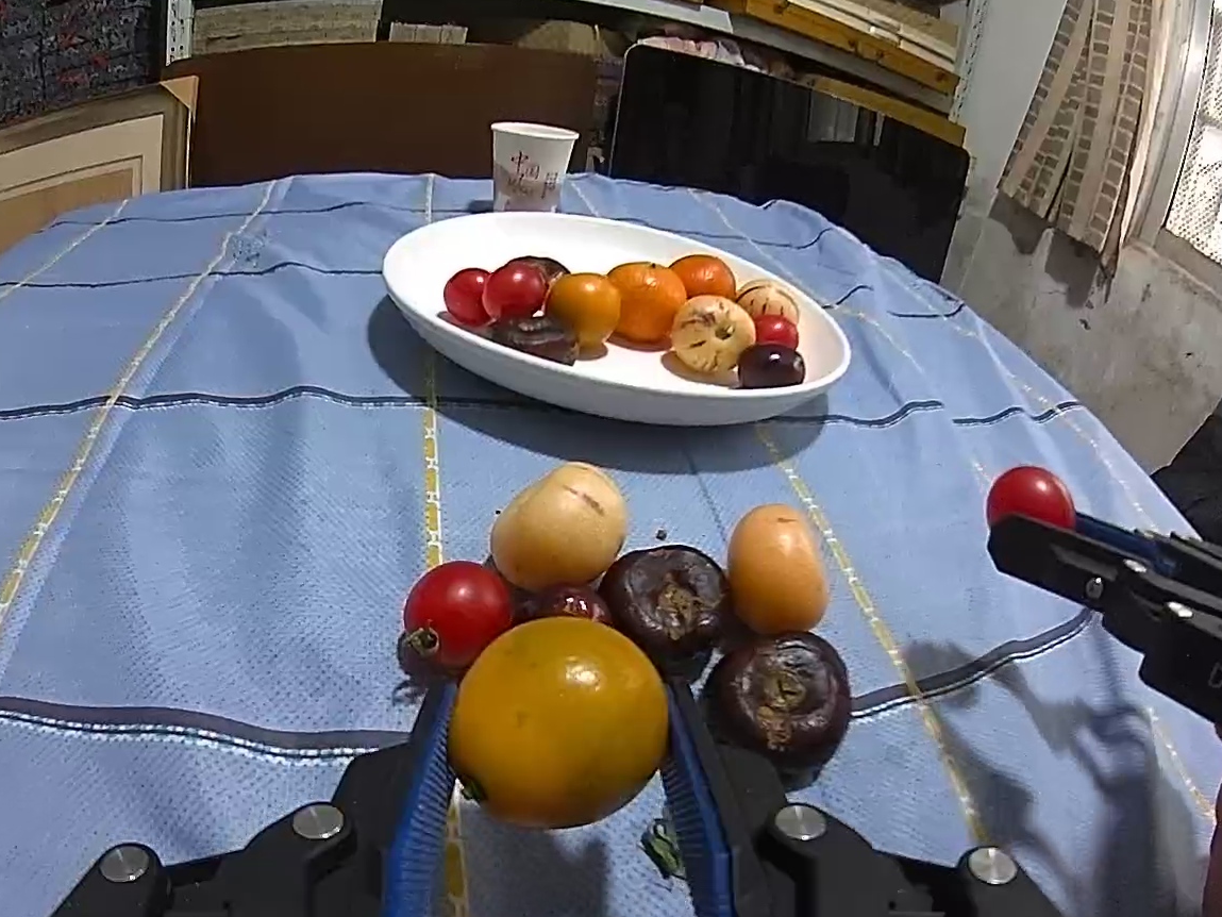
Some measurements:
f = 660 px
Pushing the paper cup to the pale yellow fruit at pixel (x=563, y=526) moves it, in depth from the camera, closer
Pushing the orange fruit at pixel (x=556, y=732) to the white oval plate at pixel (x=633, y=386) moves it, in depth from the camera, farther
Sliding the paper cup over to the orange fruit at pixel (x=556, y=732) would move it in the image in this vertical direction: down.
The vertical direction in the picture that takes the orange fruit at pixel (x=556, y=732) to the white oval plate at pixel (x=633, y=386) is up.
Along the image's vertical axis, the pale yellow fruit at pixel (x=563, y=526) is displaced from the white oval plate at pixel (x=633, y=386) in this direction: down.
